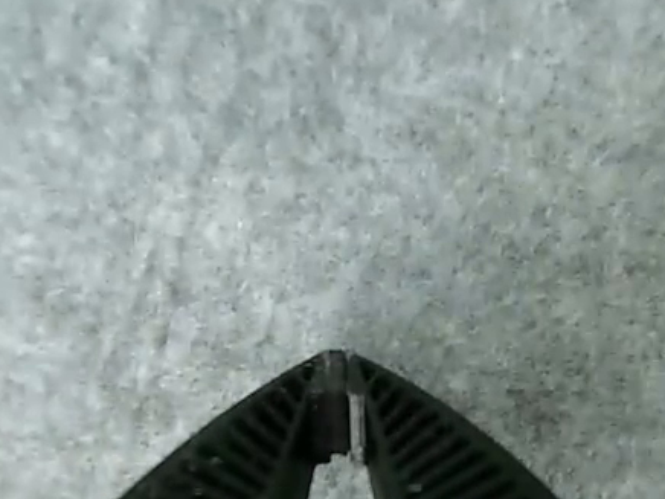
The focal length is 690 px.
1. Camera distance of the surface at (632, 2) in m? Just the number.
0.111
2. In the actual world, the surface at (639, 77) is how far from the surface at (632, 2) in m? Just the number.
0.012
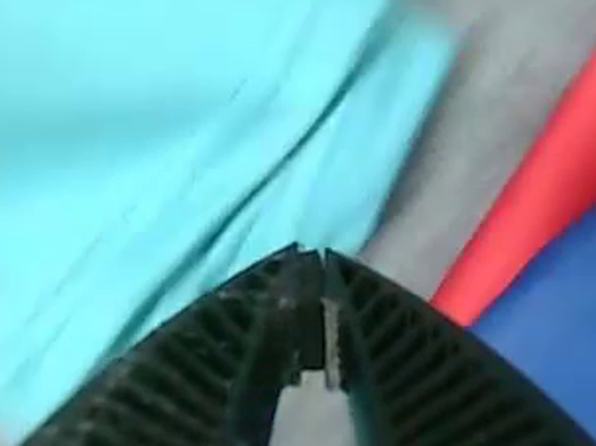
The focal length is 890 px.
3. Camera distance of the surface at (113, 173) in m? Just the number.
0.210
4. In the actual world, the surface at (170, 236) is how far from the surface at (327, 6) in m? Just the number.
0.063
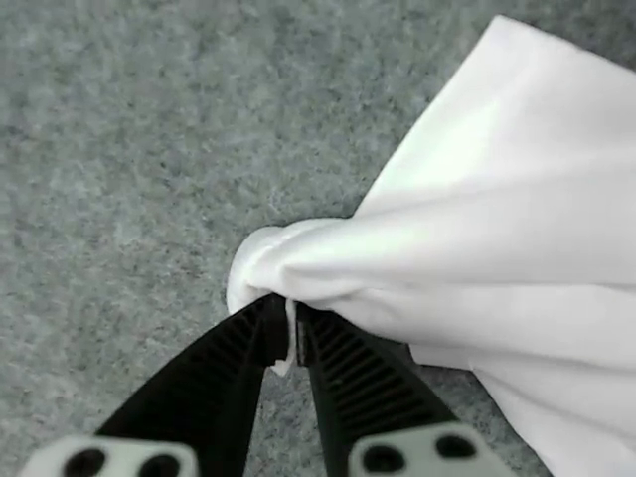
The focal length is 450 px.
5. Camera distance of the surface at (134, 427) in m? Just the number.
0.081
6. In the actual world, the surface at (104, 366) is how far from the surface at (323, 155) in m? Just the number.
0.092
